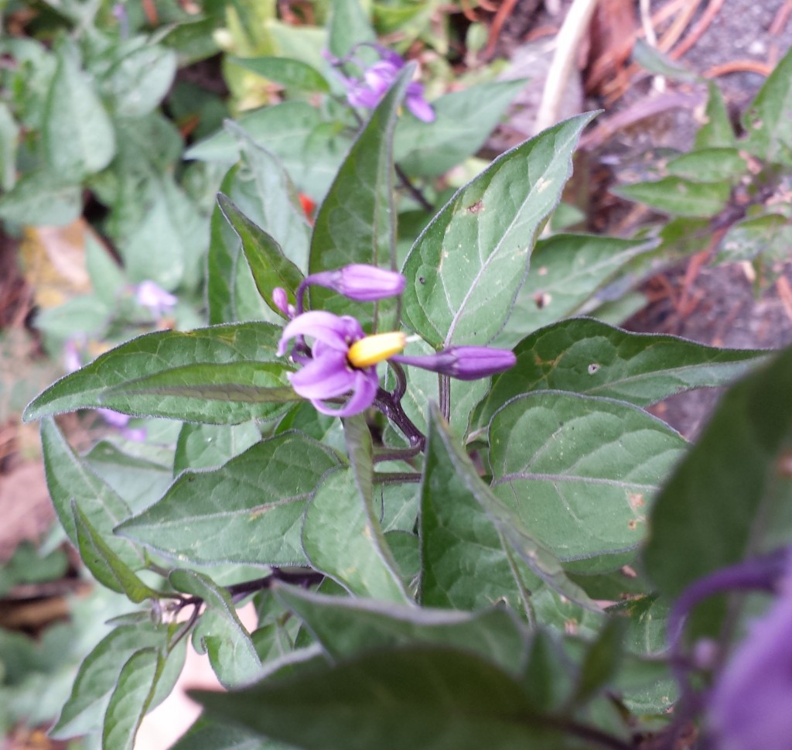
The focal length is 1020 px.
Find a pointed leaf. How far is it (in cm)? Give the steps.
Pixel: (613, 365)
Opposite edges: (494, 378), (767, 354)
Apparent size = √((767 - 494)² + (378 - 354)²) = 274 px
True size ≈ 3.2 cm
Depth = focal length × true size / apparent size = 1020 × 3.2 / 274 = 11.9 cm
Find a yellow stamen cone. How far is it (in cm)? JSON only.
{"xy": [375, 349], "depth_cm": 9.3}
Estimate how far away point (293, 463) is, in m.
0.107
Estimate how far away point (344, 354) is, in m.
0.095
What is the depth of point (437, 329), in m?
0.114
